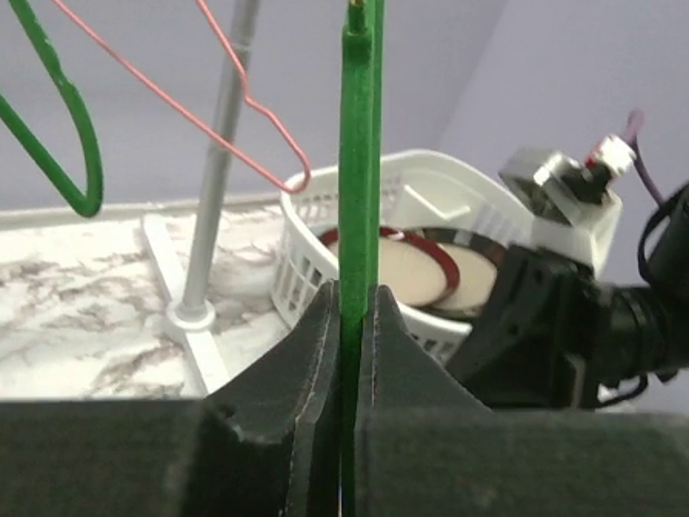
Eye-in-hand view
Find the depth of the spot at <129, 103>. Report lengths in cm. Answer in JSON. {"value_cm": 78.0}
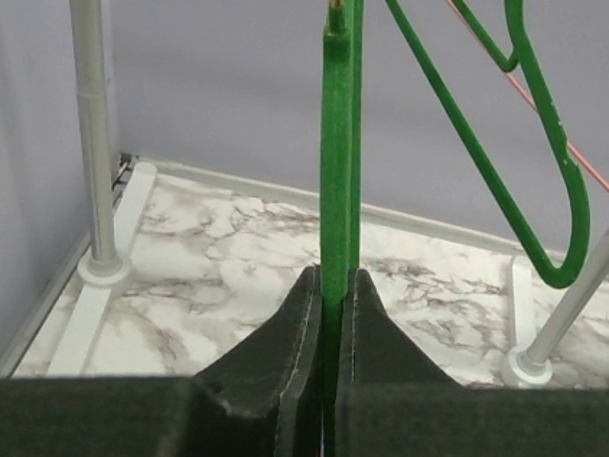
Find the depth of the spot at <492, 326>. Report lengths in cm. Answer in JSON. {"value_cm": 72.1}
